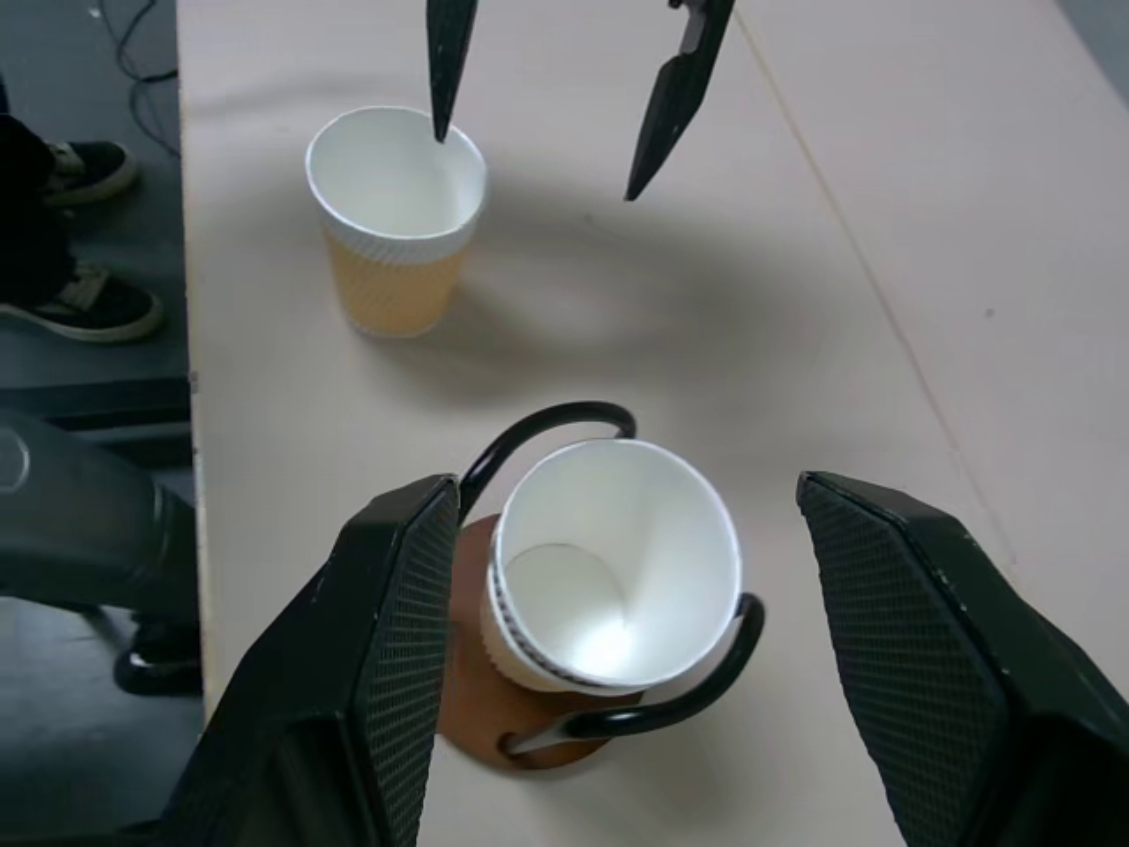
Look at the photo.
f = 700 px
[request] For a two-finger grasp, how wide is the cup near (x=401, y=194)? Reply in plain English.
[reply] Edge to edge, the cup near (x=401, y=194) spans 67 millimeters.
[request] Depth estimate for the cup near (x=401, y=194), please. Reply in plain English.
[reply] From the viewpoint of this photo, the cup near (x=401, y=194) is 321 millimeters away.
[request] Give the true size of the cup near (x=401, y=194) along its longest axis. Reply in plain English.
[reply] The actual length of the cup near (x=401, y=194) is close to 98 millimeters.
